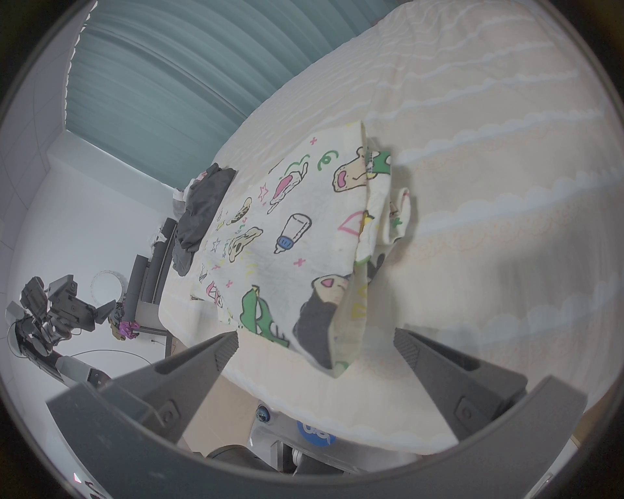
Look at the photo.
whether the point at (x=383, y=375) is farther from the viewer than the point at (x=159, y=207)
Nope.
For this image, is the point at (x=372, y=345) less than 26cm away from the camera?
Yep.
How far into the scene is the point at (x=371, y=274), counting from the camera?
Depth: 11.4cm.
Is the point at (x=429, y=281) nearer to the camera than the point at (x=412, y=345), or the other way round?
It's the point at (x=412, y=345).
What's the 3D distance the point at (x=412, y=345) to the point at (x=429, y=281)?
Straight line: 4.6cm.
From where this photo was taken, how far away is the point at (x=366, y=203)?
Looks like 10.4cm.
